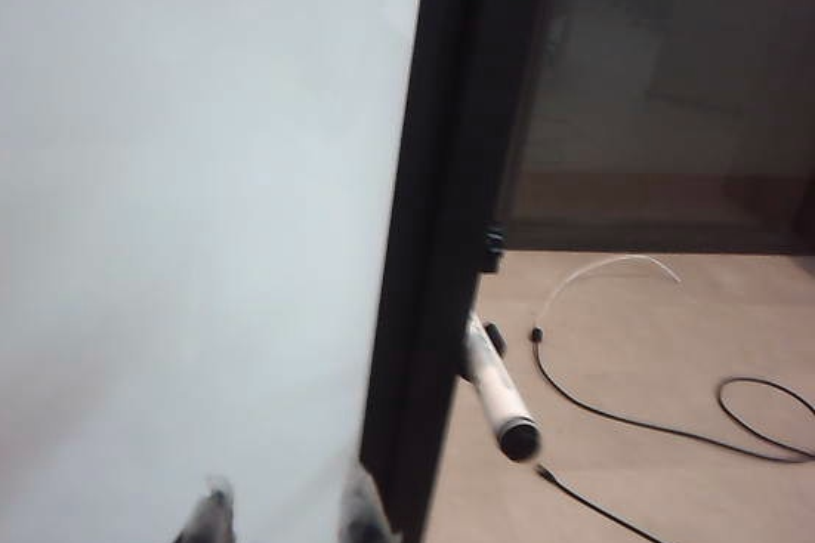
Point to the whiteboard, then give the depth in m.
Answer:
column 136, row 185, 0.25 m
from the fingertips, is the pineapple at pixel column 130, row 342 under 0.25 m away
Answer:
There isn't a pineapple in this view.
